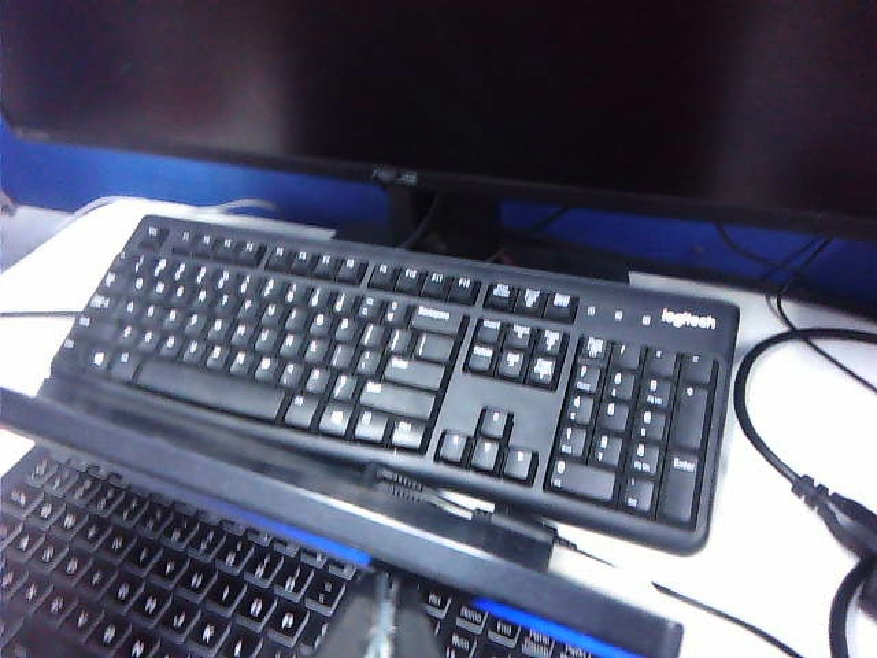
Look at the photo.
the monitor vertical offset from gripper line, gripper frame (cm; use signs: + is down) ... -2.5
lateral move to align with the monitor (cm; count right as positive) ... 0.7
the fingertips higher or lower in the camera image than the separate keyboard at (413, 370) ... lower
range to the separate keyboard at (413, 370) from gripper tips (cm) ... 28.8
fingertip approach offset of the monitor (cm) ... 25.8
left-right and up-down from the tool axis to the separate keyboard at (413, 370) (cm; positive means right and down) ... -1.7, 14.2
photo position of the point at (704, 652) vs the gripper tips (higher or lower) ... lower
